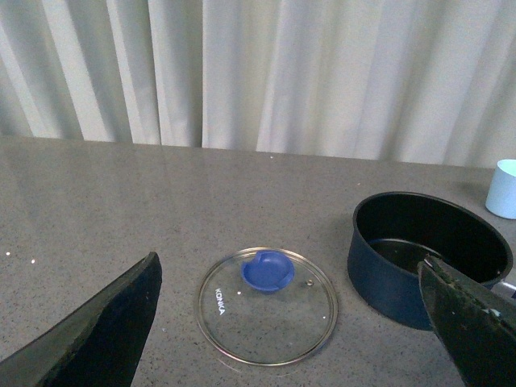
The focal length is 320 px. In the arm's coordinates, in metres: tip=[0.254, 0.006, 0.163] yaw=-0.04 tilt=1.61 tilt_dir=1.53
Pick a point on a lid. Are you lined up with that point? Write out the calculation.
Lid: pixel (266, 310)
Where the gripper would land if lowered vertically: below the image
Offset right in the image ≈ 0.009 m
Offset up in the image ≈ 0.192 m
Image right, in the arm's axes = (cos(yaw), sin(yaw)) = (cos(-0.04), sin(-0.04)) = (0.999, -0.040)
Image up, in the arm's axes = (-sin(yaw), cos(yaw)) = (0.040, 0.999)
Move = offset right · image right + offset up · image up = 0.009 · (0.999, -0.040) + 0.192 · (0.040, 0.999) = (0.017, 0.191) m
Target = tip + move = (0.254, 0.006) + (0.017, 0.191) = (0.271, 0.197) m
Distance to move = √(0.017² + 0.191²) = 0.192 m
Lined up (within 0.02 m)? 0.192 ≥ 0.02, so no
